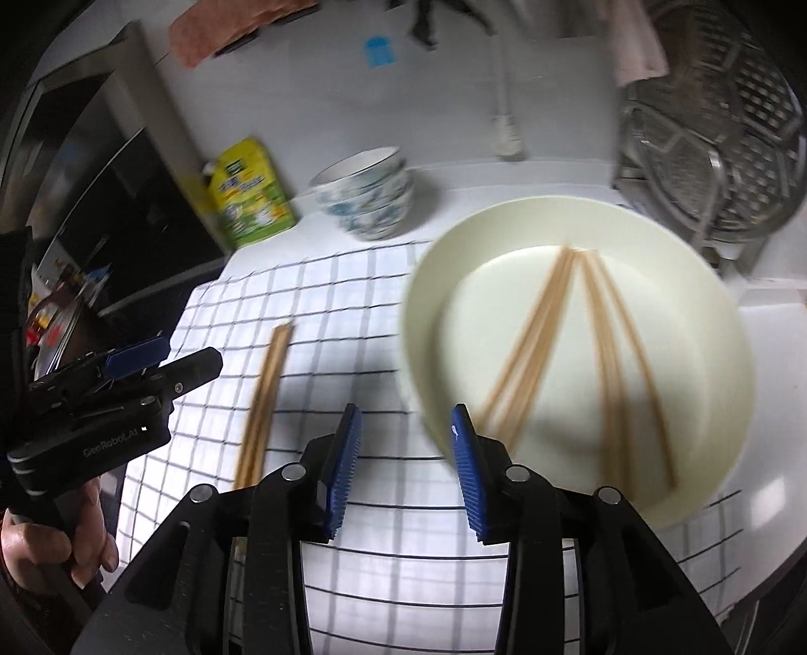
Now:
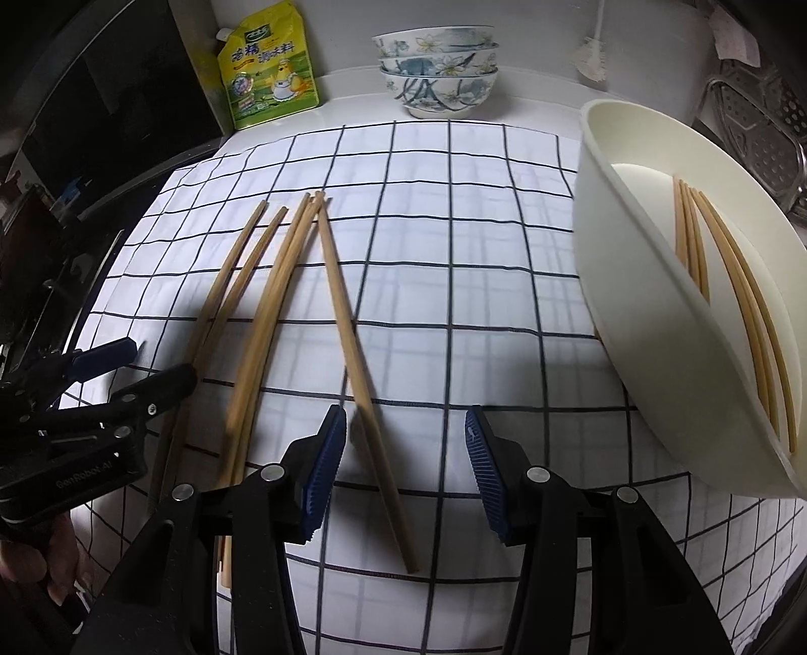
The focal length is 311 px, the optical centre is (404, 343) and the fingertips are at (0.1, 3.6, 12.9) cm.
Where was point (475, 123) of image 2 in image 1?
[390, 246]
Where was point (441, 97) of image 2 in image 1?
[366, 227]
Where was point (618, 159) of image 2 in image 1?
[509, 249]
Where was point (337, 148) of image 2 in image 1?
[299, 282]
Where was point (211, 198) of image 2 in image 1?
[223, 320]
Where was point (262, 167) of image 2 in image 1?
[253, 296]
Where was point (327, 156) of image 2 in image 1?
[293, 289]
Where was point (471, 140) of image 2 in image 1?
[387, 263]
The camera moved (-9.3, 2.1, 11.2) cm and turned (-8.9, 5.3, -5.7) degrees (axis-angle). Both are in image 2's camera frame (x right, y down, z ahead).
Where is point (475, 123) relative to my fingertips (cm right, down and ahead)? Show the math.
Same point in image 1: (390, 246)
Lens distortion: too large to triangulate
Depth by eye ≈ 21.0 cm
Right of the camera ≈ 6.0 cm
Down from the camera ≈ -18.8 cm
Offset = (right, down, depth) - fingertips = (6.0, -18.8, 21.0) - (0.1, 3.6, 12.9) = (5.9, -22.4, 8.1) cm
Between the fingers? no
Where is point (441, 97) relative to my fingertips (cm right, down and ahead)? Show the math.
Same point in image 1: (366, 227)
Lens distortion: too large to triangulate
Depth by eye ≈ 21.1 cm
Right of the camera ≈ 3.2 cm
Down from the camera ≈ -21.9 cm
Offset = (right, down, depth) - fingertips = (3.2, -21.9, 21.1) - (0.1, 3.6, 12.9) = (3.1, -25.5, 8.2) cm
Between the fingers? no
